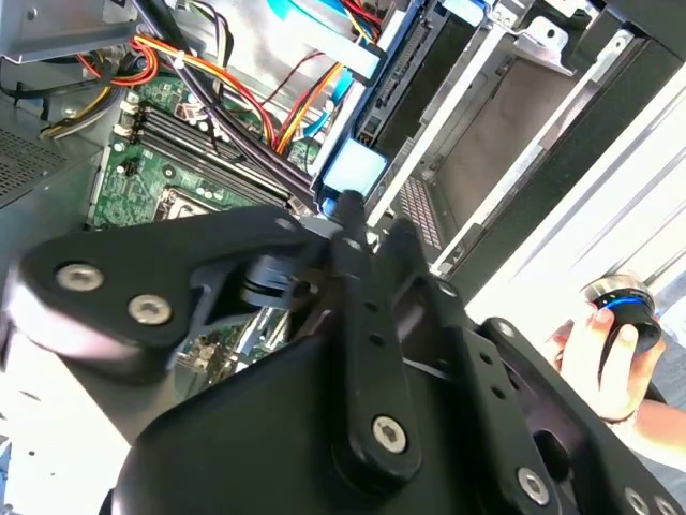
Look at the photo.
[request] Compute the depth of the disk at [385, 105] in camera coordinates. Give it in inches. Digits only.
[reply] 7.7
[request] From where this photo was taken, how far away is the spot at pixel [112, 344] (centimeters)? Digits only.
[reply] 6.3
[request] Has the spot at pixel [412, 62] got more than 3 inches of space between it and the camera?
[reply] yes
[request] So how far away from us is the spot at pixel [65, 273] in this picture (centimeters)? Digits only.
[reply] 6.9
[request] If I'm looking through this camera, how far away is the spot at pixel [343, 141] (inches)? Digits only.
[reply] 8.2
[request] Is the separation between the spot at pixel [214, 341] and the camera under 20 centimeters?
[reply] no
